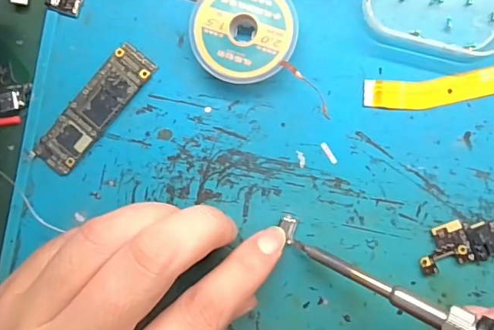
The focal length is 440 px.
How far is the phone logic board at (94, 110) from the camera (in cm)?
19.9
